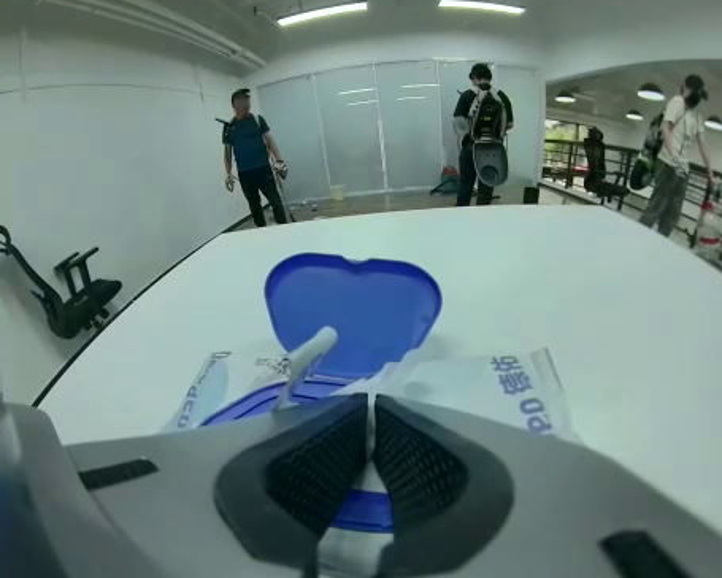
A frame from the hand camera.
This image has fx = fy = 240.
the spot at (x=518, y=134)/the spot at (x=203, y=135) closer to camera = the spot at (x=203, y=135)
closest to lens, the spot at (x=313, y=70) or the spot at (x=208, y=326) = the spot at (x=208, y=326)
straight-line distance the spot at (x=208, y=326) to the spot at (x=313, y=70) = 490 cm
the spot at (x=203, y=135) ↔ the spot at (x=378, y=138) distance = 282 cm
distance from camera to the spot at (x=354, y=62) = 313 cm
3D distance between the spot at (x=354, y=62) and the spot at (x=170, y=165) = 331 cm
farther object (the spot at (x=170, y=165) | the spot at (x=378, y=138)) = the spot at (x=378, y=138)
